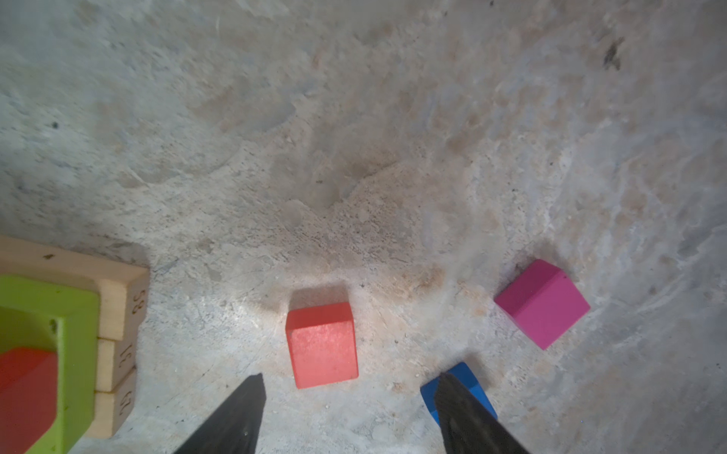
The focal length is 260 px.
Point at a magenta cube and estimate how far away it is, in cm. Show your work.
Location: (542, 305)
Edges: (517, 326), (569, 278)
Apparent span = sqrt((569 - 517)^2 + (326 - 278)^2) = 71 px
Physical span: about 3.2 cm
Distance from the camera = focal length * physical span / apparent span = 260 * 3.2 / 71 = 11.7 cm
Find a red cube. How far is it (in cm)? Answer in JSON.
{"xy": [322, 345], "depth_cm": 11.1}
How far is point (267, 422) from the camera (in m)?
0.140
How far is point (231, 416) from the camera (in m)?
0.073
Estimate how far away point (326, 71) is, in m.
0.098
